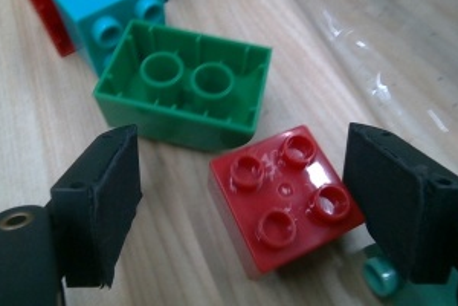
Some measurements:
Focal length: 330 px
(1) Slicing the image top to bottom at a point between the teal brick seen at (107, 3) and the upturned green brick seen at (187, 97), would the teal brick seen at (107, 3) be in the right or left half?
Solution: left
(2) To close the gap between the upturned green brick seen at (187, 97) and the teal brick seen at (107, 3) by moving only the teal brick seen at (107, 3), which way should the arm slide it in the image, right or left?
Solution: right
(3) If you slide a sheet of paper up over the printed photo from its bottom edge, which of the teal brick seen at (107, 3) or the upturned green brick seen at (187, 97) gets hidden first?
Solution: the upturned green brick
